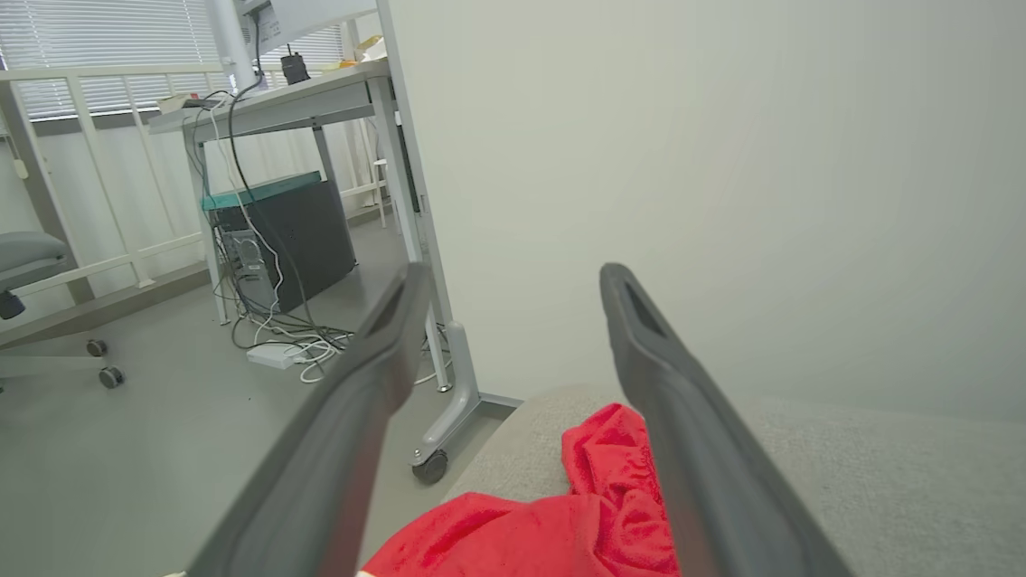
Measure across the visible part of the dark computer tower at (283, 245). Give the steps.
Actual span ≈ 50.0 cm
Edge pixels: (268, 183), (299, 305)
Apparent span = √((299 - 268)² + (305 - 183)²) = 126 px
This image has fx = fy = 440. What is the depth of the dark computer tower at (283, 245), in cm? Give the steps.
Depth = focal length × actual span / apparent span = 440 × 50.0 / 126 = 174.6 cm
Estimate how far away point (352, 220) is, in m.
3.362
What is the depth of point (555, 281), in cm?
76.9
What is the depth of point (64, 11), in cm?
191.0
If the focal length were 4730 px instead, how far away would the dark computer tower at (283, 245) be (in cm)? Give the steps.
Depth = focal length × actual span / apparent span = 4730 × 50.0 / 126 = 1877.0 cm
